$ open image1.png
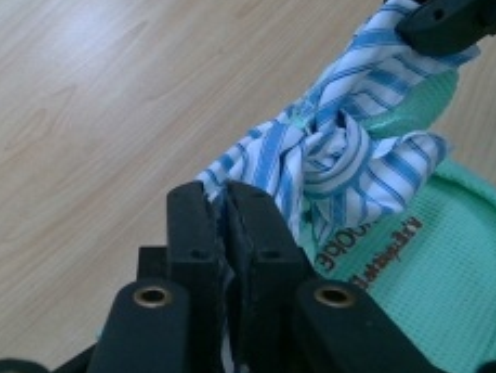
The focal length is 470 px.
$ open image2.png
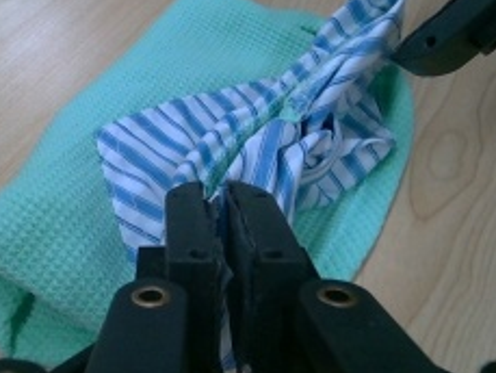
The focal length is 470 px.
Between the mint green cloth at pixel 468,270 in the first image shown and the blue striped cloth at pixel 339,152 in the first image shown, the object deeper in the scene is the mint green cloth.
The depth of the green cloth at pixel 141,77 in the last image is 19cm.
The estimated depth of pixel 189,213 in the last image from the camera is 9cm.
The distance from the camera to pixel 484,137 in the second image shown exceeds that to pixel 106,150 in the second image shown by 4cm.
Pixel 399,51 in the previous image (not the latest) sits 15cm from the camera.
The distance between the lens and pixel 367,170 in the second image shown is 18cm.
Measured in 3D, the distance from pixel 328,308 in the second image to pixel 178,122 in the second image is 12cm.
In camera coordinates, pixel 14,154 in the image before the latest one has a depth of 26cm.
